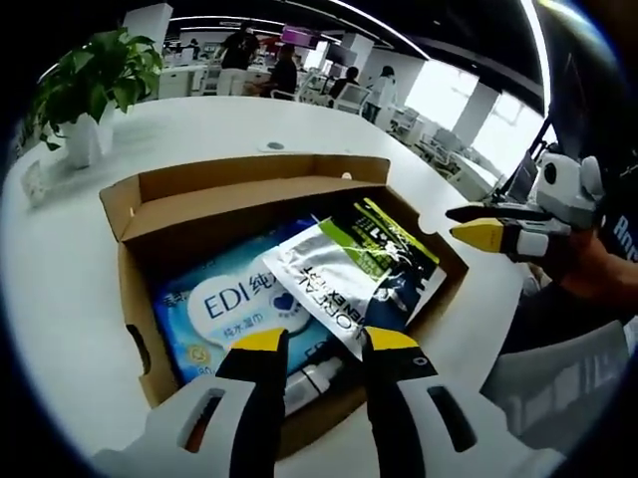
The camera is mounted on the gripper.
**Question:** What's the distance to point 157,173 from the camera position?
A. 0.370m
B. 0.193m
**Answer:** B. 0.193m

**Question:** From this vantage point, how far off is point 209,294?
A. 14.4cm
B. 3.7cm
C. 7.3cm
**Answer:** A. 14.4cm

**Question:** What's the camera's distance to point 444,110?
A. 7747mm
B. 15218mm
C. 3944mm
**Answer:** C. 3944mm

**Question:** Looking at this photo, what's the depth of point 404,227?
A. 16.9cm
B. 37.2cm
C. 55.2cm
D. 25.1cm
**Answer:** D. 25.1cm

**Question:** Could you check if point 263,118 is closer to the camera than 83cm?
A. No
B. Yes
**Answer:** B. Yes

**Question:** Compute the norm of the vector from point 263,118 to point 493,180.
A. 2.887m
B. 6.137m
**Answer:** A. 2.887m

